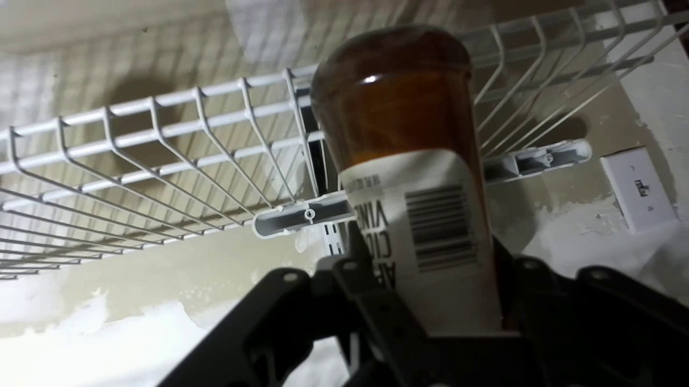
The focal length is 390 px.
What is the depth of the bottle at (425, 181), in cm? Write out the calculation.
True size ≈ 4.8 cm
Opposite edges: (345, 191), (482, 175)
Size in the image = √((482 - 345)² + (191 - 175)²) = 138 px
Distance = focal length × true size / size in the image = 390 × 4.8 / 138 = 13.6 cm
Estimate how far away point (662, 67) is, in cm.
60.0
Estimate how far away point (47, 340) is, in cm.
49.1
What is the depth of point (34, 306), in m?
0.499
